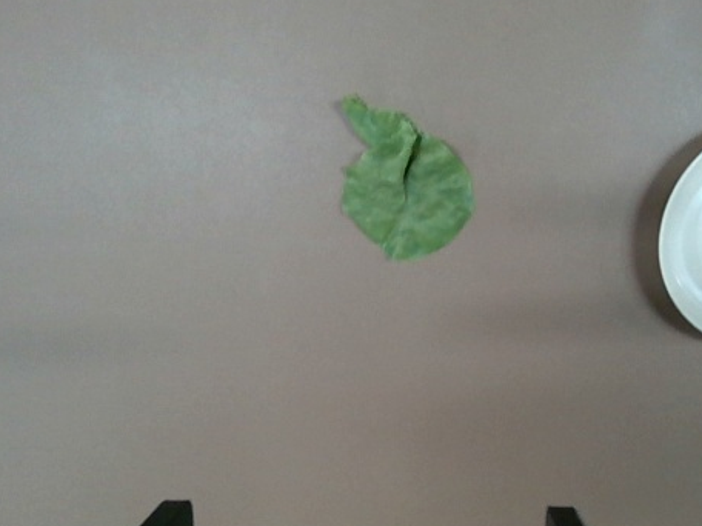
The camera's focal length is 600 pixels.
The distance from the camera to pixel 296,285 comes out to 541 mm.
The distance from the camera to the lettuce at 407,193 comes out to 516 mm.
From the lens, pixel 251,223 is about 536 mm away.
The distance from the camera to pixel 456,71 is 500 mm.
